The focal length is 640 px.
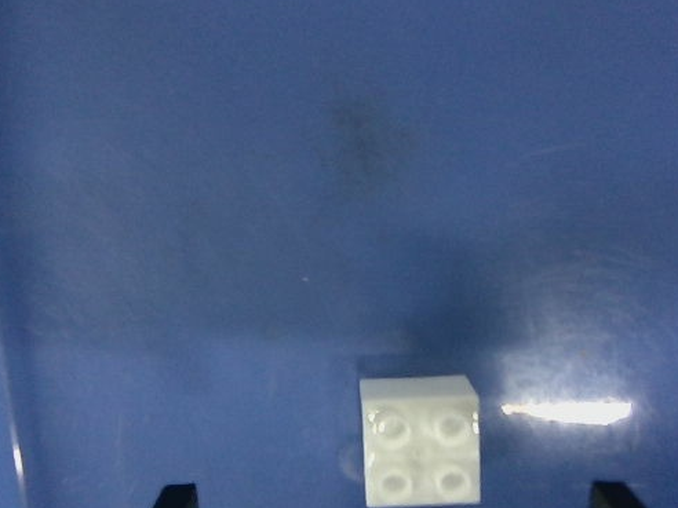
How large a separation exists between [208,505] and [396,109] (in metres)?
0.139

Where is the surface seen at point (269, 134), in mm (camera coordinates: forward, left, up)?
(190, 21, 36)

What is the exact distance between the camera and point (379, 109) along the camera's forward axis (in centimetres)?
18.8

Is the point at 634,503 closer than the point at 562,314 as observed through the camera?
Yes

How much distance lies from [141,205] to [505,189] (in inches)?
4.31

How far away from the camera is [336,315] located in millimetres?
197

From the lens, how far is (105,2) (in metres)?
0.186

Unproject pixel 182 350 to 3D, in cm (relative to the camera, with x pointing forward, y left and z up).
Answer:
(20.0, 4.9, -3.0)

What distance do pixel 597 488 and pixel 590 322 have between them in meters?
0.066

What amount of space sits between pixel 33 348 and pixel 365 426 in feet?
0.351

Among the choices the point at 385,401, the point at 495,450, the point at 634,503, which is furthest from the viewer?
the point at 495,450

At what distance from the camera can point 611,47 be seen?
0.604 ft

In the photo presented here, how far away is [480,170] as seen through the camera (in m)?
0.190

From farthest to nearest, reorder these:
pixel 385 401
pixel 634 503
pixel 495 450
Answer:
pixel 495 450 → pixel 385 401 → pixel 634 503

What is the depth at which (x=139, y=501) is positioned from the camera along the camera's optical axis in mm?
207

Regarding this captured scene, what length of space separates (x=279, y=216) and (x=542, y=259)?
0.081 m

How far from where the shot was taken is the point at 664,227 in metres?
0.191

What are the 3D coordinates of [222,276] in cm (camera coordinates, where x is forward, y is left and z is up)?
(19.6, 3.6, -0.7)

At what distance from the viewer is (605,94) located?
7.32 inches

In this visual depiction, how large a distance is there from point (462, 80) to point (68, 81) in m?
0.116

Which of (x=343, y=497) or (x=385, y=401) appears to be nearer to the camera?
(x=385, y=401)

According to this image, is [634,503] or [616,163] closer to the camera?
[634,503]

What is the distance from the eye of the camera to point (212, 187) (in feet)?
0.632
